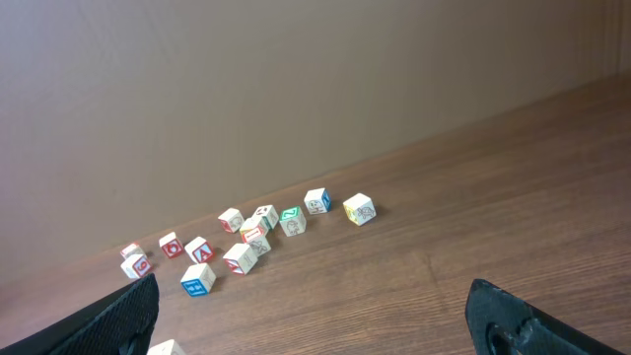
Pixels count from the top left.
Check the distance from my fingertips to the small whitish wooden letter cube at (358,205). Roughly 35.5 centimeters.
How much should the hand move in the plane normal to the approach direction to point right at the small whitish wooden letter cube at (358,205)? Right by 6.1 centimeters / down by 15.0 centimeters.
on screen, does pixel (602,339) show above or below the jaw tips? Below.
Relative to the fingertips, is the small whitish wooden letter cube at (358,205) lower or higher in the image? Higher.
